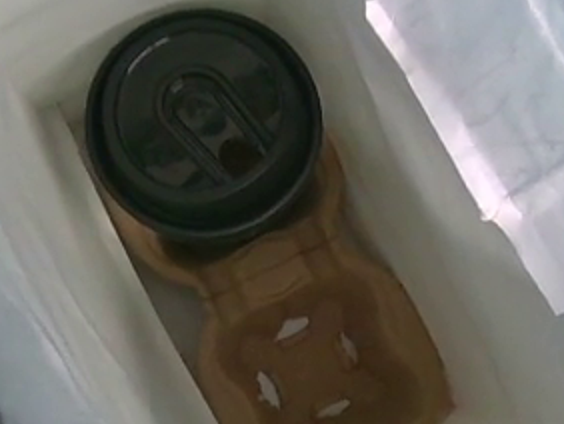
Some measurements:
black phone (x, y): not found
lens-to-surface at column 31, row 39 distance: 29.2 cm
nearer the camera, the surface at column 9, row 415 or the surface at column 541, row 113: the surface at column 9, row 415
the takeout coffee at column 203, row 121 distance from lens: 29.0 cm
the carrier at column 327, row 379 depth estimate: 39.6 cm
